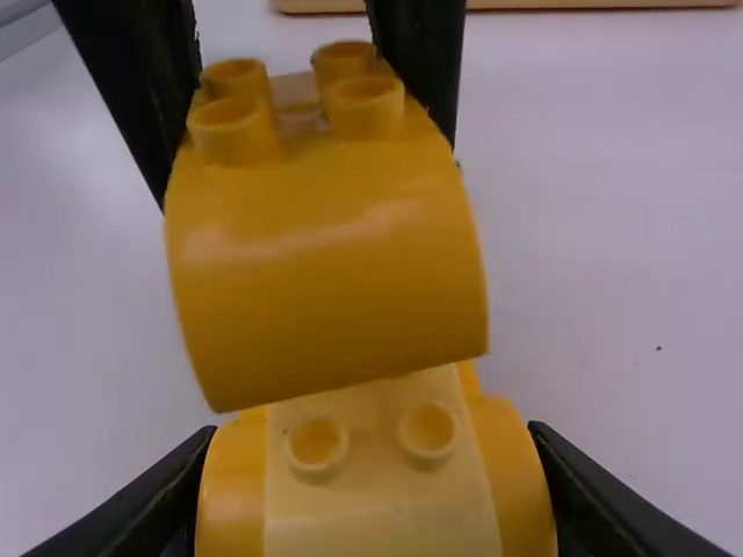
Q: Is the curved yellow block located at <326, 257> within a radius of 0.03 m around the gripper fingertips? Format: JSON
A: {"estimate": false}
